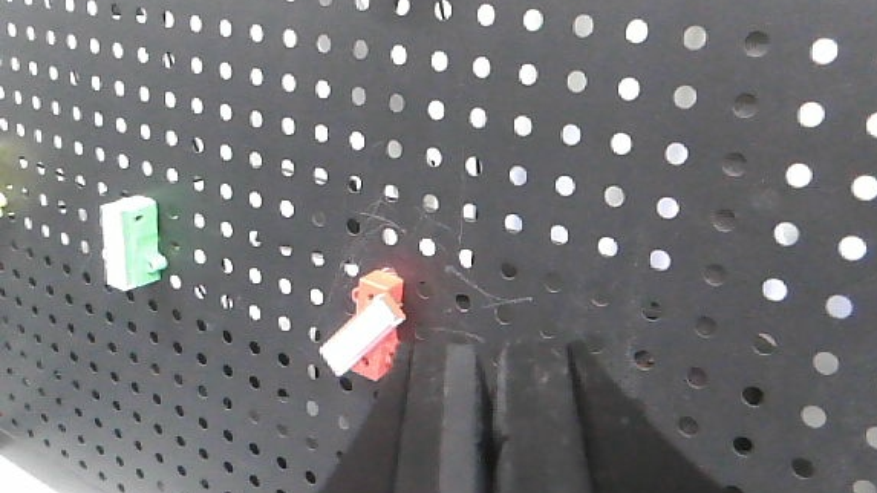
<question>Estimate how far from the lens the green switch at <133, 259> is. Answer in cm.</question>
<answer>32.2 centimetres</answer>
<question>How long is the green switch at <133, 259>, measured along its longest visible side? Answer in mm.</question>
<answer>39 millimetres</answer>
